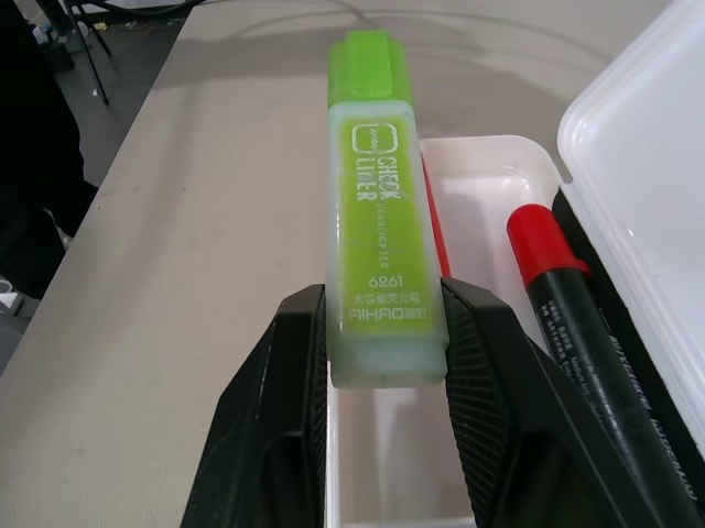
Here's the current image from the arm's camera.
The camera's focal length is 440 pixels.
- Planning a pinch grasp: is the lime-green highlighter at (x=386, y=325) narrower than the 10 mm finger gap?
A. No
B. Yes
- A. No
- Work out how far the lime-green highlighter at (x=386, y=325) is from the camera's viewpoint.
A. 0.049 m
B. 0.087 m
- B. 0.087 m
